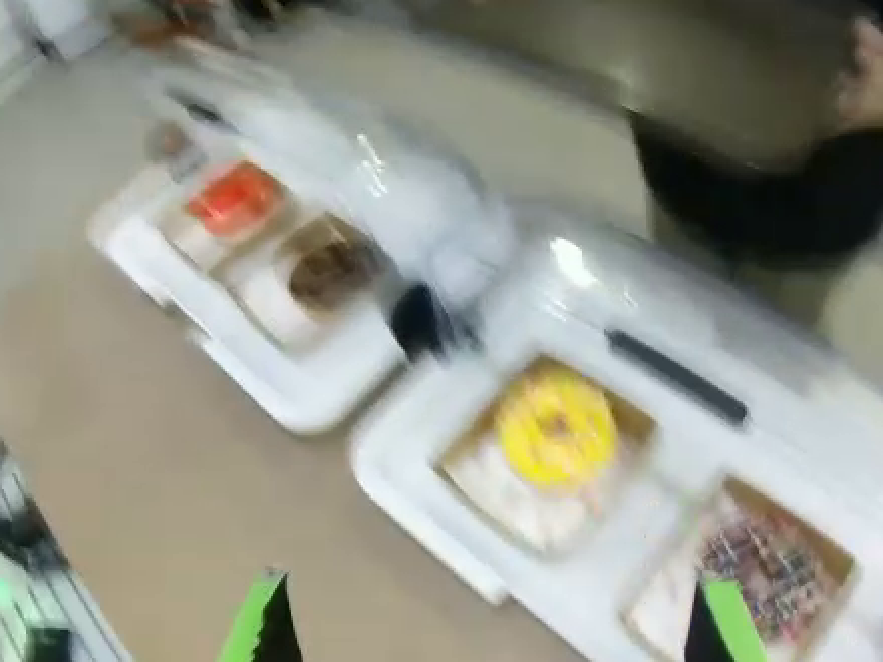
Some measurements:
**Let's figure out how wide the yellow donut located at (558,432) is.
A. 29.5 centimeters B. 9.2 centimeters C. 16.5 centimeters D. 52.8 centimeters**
B.

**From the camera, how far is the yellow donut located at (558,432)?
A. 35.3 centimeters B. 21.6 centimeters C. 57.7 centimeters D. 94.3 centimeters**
C.

